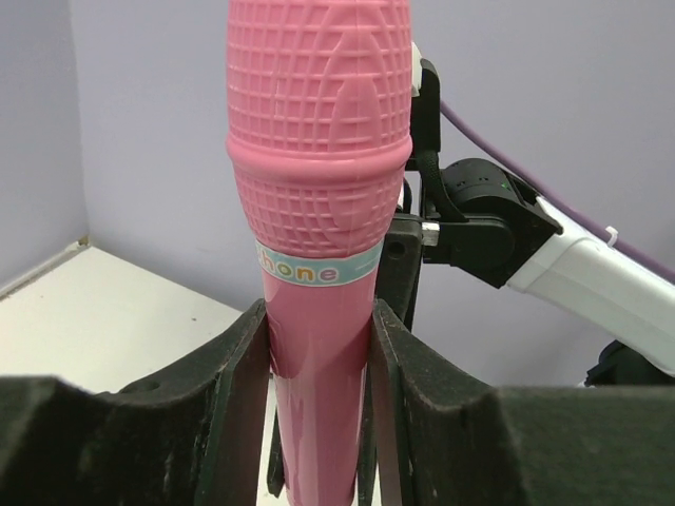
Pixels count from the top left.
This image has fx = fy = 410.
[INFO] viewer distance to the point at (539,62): 19.8 in
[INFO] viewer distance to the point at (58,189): 29.0 in
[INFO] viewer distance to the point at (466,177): 10.7 in
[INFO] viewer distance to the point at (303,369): 4.9 in
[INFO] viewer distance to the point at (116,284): 30.3 in
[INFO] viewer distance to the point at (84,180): 31.2 in
